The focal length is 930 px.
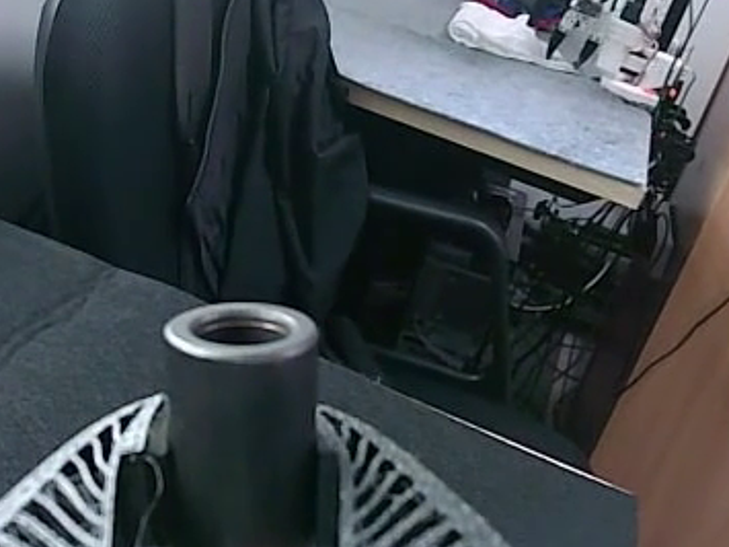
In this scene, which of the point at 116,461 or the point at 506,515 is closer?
the point at 116,461

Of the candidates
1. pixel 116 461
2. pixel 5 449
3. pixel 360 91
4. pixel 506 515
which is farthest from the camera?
pixel 360 91

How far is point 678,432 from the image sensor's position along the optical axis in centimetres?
119.3

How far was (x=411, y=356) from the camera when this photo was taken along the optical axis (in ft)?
3.55

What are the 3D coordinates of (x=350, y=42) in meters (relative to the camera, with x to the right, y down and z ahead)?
(-0.017, -0.266, 1.081)

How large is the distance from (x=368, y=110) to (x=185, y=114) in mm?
294

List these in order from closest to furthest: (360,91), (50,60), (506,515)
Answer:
(506,515), (50,60), (360,91)

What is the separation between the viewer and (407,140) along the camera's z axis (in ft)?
3.34

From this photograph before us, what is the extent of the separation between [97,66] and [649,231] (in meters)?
0.93

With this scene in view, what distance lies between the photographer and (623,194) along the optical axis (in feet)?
3.01

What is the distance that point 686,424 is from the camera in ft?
3.89

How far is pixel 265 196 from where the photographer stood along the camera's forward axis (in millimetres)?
827

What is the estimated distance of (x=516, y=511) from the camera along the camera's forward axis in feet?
1.48

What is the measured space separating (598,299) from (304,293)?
720mm

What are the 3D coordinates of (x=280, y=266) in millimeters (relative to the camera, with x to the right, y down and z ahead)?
(-78, -7, 863)

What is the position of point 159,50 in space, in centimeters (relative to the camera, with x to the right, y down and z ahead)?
(-14.8, -16.2, 66.7)

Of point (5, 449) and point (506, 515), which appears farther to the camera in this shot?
point (506, 515)

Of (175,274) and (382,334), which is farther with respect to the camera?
(382,334)

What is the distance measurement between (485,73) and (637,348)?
1.261 feet

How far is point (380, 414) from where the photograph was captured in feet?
1.59

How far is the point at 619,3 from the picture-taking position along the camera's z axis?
4.146 ft

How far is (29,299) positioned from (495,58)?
895 millimetres

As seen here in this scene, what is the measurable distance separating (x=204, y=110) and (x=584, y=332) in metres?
0.92
